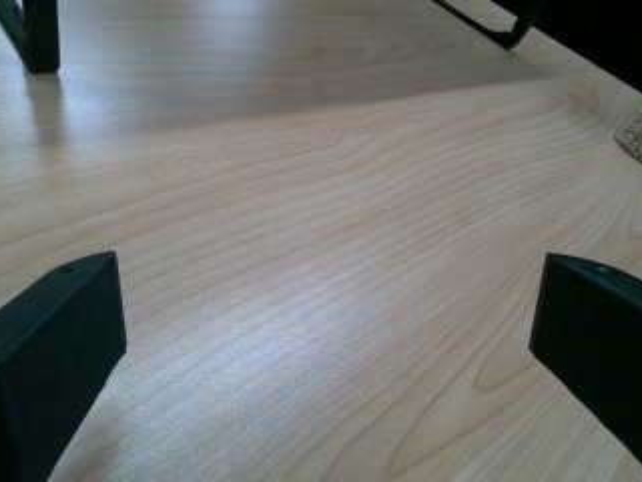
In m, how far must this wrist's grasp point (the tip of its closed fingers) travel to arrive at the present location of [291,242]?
0.06

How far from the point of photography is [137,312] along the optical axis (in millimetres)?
131

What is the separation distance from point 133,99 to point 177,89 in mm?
26

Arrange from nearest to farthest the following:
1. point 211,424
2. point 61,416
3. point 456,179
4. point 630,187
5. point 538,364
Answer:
point 61,416 → point 211,424 → point 538,364 → point 456,179 → point 630,187

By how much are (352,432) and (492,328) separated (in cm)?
8.3

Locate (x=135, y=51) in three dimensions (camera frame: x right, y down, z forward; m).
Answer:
(-0.100, -0.102, 0.226)

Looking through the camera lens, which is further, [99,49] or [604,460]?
[99,49]

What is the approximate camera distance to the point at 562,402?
6.69 inches

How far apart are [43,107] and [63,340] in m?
0.15

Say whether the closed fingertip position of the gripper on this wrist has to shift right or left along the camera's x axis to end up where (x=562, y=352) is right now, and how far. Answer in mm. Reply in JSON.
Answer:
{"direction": "right", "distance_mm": 46}

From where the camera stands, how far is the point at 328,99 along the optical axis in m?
0.26

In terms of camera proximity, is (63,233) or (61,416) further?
(63,233)

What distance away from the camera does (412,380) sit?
0.15 meters

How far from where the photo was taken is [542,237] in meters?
0.24

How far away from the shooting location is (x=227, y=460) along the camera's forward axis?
0.373ft

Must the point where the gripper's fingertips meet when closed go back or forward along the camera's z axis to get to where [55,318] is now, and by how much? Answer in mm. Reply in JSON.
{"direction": "back", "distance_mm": 49}

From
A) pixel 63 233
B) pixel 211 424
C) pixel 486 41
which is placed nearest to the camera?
pixel 211 424

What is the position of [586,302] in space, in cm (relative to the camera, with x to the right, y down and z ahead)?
(4.8, 1.1, 8.3)

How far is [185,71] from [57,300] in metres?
0.20

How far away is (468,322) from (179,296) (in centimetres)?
11.5

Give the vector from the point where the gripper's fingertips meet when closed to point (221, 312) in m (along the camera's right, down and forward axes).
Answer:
(-0.034, 0.017, 0.029)

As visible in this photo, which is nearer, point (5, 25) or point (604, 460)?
point (604, 460)

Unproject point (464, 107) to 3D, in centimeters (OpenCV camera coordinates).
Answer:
(10.4, -9.8, 32.7)

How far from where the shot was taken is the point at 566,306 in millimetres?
87

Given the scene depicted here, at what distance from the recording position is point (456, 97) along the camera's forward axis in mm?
336

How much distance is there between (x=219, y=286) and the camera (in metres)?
0.15

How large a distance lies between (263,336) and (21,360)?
0.09 metres
